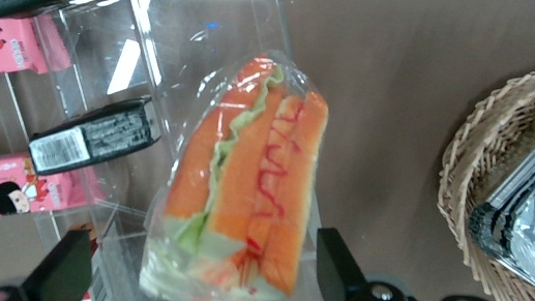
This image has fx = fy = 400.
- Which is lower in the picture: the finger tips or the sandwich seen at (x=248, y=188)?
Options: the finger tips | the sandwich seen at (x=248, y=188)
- the finger tips
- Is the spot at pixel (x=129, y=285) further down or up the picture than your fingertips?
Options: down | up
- down
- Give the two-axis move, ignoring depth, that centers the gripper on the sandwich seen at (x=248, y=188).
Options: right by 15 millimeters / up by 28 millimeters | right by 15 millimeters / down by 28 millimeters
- right by 15 millimeters / up by 28 millimeters
